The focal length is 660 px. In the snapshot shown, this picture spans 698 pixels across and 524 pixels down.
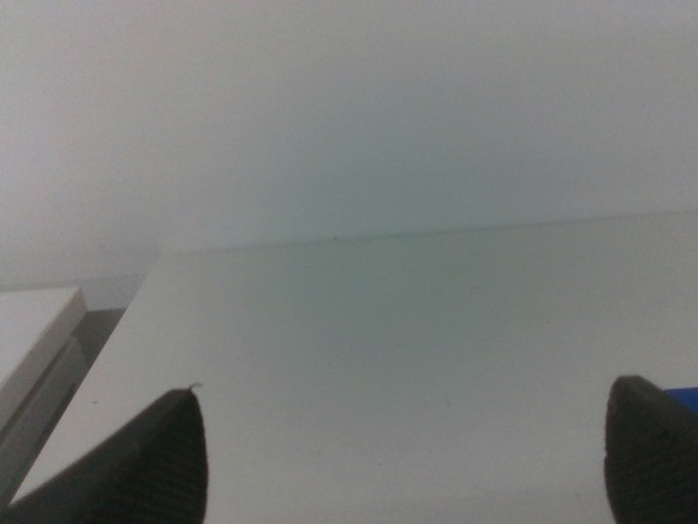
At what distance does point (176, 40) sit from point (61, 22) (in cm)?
9.3

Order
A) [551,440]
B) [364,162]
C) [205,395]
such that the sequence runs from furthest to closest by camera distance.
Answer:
[364,162]
[205,395]
[551,440]

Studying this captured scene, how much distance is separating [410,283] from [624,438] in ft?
1.447

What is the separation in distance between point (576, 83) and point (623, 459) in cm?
52.6

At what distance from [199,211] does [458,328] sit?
28.9 centimetres

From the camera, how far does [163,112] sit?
0.595m

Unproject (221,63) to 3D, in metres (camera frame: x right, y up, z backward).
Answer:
(-0.108, 0.170, -0.575)

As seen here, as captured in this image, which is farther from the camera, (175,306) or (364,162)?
(364,162)

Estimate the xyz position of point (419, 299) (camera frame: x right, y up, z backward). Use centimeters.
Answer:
(5.6, -3.0, -52.0)

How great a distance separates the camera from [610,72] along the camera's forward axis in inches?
22.33

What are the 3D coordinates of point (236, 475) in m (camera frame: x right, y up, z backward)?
(-0.062, -0.117, -0.367)

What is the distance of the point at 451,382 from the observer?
1.376ft

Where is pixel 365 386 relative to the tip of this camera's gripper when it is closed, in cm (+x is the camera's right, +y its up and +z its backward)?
(0.0, -5.1, -30.6)

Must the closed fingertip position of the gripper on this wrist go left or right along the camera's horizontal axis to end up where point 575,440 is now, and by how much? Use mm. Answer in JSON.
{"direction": "right", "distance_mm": 115}

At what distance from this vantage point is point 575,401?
1.278ft

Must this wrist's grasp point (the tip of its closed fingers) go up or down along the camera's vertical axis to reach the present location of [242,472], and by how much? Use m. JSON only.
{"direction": "down", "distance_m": 0.087}

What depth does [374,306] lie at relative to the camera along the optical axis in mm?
517

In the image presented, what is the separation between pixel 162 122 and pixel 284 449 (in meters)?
0.342

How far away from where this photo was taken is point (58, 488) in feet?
0.285

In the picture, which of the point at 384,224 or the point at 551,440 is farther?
the point at 384,224

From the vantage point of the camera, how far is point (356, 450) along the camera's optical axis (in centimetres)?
37.4

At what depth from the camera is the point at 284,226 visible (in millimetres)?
638

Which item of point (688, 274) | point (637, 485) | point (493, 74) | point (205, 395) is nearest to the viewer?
point (637, 485)

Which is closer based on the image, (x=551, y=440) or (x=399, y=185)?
(x=551, y=440)

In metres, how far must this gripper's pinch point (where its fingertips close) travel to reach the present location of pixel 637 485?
0.039

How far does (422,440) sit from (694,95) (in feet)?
1.367

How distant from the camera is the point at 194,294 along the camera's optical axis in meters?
0.570
